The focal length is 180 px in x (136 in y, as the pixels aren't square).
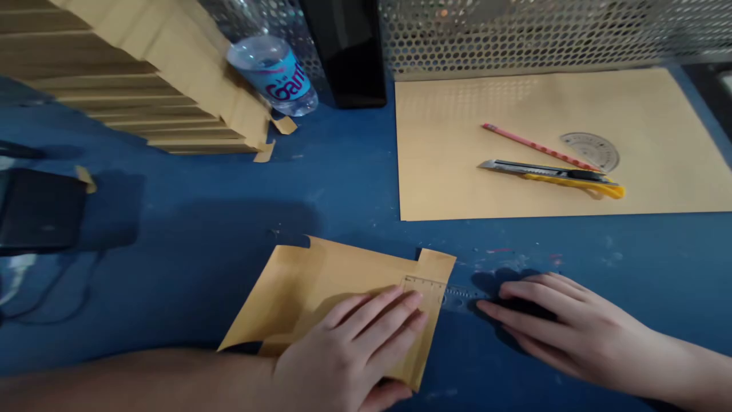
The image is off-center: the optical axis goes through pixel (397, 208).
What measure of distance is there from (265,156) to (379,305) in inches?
11.84

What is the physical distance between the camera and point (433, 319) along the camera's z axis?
198mm

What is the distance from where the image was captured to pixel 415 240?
0.225 metres

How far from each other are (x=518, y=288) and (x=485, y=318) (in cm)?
6.5

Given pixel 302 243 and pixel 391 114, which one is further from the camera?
pixel 391 114

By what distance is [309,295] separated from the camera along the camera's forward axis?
21.2 centimetres

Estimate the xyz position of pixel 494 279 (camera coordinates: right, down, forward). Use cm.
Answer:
(11.1, 10.8, 20.9)

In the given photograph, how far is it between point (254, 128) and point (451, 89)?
1.002 ft

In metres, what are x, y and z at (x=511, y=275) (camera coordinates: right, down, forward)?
(0.130, 0.102, 0.210)

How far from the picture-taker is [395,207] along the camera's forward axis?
0.238 metres

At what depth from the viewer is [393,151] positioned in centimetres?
26.2

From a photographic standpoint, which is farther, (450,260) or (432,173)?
(432,173)

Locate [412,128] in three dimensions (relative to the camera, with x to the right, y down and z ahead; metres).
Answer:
(0.022, -0.157, 0.271)

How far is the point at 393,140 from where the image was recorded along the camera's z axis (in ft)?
0.876

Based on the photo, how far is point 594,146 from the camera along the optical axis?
0.836ft

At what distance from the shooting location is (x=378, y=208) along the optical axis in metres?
0.239

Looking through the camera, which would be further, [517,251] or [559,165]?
[559,165]

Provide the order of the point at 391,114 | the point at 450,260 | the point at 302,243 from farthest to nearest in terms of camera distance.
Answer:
the point at 391,114, the point at 302,243, the point at 450,260

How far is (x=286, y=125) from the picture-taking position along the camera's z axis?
0.923ft

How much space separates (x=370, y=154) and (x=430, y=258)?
0.201 metres

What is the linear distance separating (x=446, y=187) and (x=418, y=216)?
0.065 meters

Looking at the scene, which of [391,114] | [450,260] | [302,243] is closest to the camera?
[450,260]

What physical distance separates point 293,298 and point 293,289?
0.012 meters
